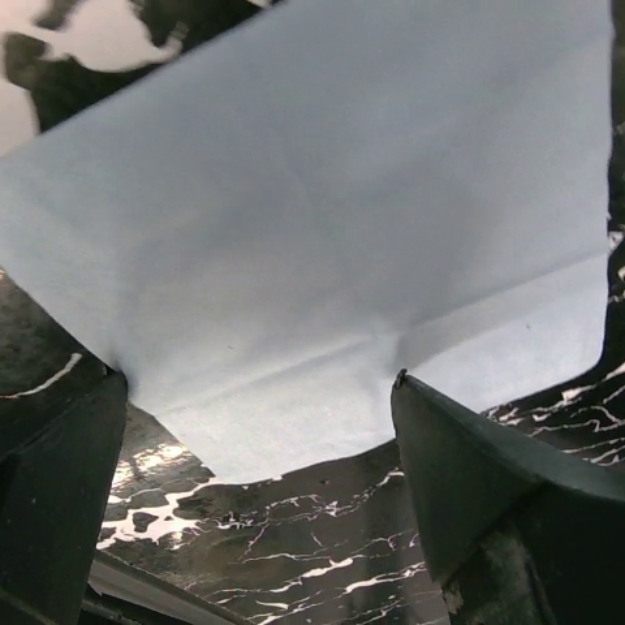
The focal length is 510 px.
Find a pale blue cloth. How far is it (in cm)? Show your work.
Pixel: (302, 222)
Edge pixels: (55, 319), (609, 128)
Span in pixels = sqrt((609 - 55)^2 + (319 - 128)^2) = 586 px
True span ≈ 13.7 cm
Distance = focal length * true span / span in pixels = 510 * 13.7 / 586 = 11.9 cm
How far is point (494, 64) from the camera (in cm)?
9.7
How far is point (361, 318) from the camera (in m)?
0.139
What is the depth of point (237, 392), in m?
0.156
